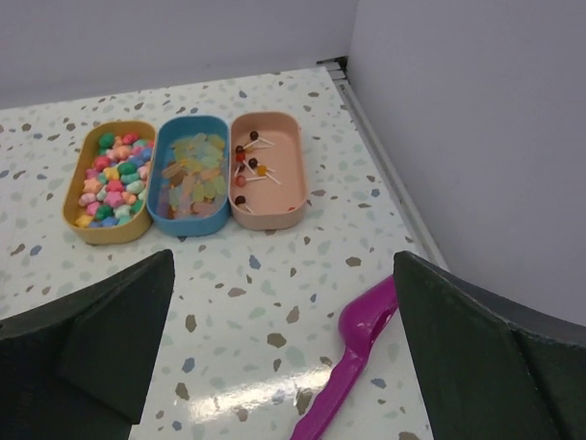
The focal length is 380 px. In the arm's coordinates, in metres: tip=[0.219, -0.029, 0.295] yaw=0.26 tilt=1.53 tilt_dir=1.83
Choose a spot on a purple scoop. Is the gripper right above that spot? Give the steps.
Purple scoop: at (367, 315)
Where the gripper would land: (283, 405)
Error right in the image ≈ 0.085 m
Error up in the image ≈ 0.075 m
Image right, in the arm's axes = (cos(yaw), sin(yaw)) = (cos(0.26), sin(0.26)) = (0.966, 0.257)
Image up, in the arm's axes = (-sin(yaw), cos(yaw)) = (-0.257, 0.966)
Move = error right × image right + error up × image up = 0.085 × (0.966, 0.257) + 0.075 × (-0.257, 0.966) = (0.063, 0.094) m
New position = tip + move = (0.219, -0.029) + (0.063, 0.094) = (0.282, 0.065) m
Distance to move = √(0.063² + 0.094²) = 0.113 m
Lined up (within 0.02 m)? 0.113 ≥ 0.02, so no
